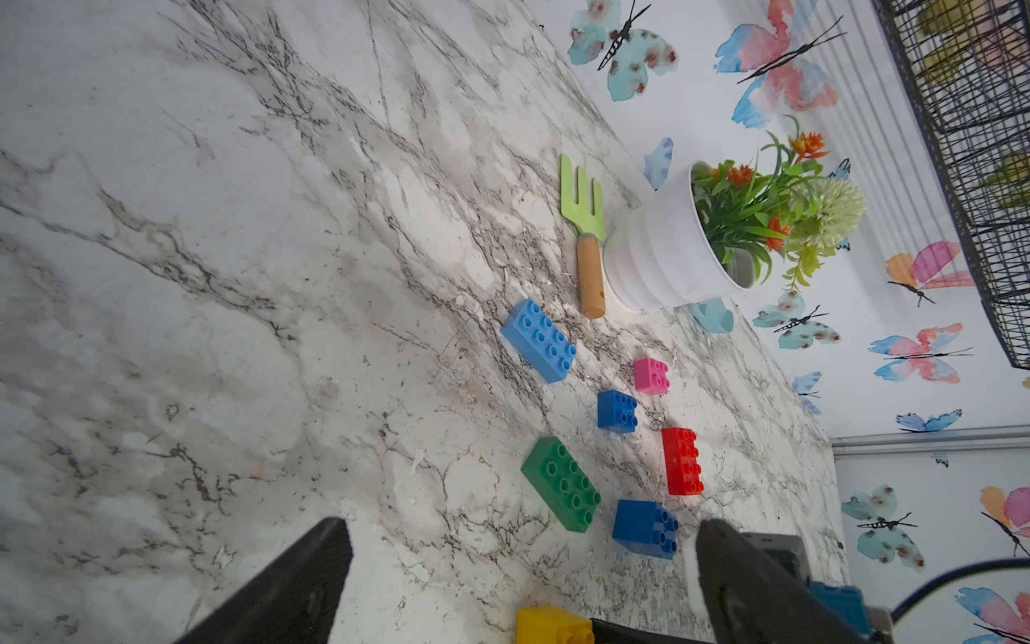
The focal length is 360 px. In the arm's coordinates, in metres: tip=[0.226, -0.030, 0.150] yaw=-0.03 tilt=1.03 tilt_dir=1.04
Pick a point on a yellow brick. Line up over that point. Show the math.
Yellow brick: pixel (549, 624)
Going straight down, the gripper lands at: (355, 508)
Error right in the image ≈ 0.110 m
Error up in the image ≈ -0.061 m
Image right, in the arm's axes = (cos(yaw), sin(yaw)) = (cos(-0.03), sin(-0.03)) = (1.000, -0.030)
Image up, in the arm's axes = (-sin(yaw), cos(yaw)) = (0.030, 1.000)
Move = error right × image right + error up × image up = 0.110 × (1.000, -0.030) + (-0.061) × (0.030, 1.000) = (0.108, -0.064) m
Target = tip + move = (0.226, -0.030) + (0.108, -0.064) = (0.334, -0.094) m
Length of the move = √(0.108² + (-0.064)²) = 0.126 m
Lined up already (within 0.02 m)? 0.126 ≥ 0.02, so no
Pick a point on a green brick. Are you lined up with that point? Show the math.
Green brick: pixel (552, 470)
Going straight down, the gripper lands at: (355, 508)
Error right in the image ≈ 0.127 m
Error up in the image ≈ 0.020 m
Image right, in the arm's axes = (cos(yaw), sin(yaw)) = (cos(-0.03), sin(-0.03)) = (1.000, -0.030)
Image up, in the arm's axes = (-sin(yaw), cos(yaw)) = (0.030, 1.000)
Move = error right × image right + error up × image up = 0.127 × (1.000, -0.030) + 0.020 × (0.030, 1.000) = (0.128, 0.016) m
Target = tip + move = (0.226, -0.030) + (0.128, 0.016) = (0.354, -0.014) m
Length of the move = √(0.128² + 0.016²) = 0.129 m
Lined up (within 0.02 m)? 0.129 ≥ 0.02, so no
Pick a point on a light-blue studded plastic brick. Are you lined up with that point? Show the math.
Light-blue studded plastic brick: pixel (541, 343)
Going straight down, the gripper lands at: (355, 508)
Error right in the image ≈ 0.119 m
Error up in the image ≈ 0.110 m
Image right, in the arm's axes = (cos(yaw), sin(yaw)) = (cos(-0.03), sin(-0.03)) = (1.000, -0.030)
Image up, in the arm's axes = (-sin(yaw), cos(yaw)) = (0.030, 1.000)
Move = error right × image right + error up × image up = 0.119 × (1.000, -0.030) + 0.110 × (0.030, 1.000) = (0.122, 0.106) m
Target = tip + move = (0.226, -0.030) + (0.122, 0.106) = (0.348, 0.076) m
Length of the move = √(0.122² + 0.106²) = 0.162 m
Lined up (within 0.02 m)? 0.162 ≥ 0.02, so no
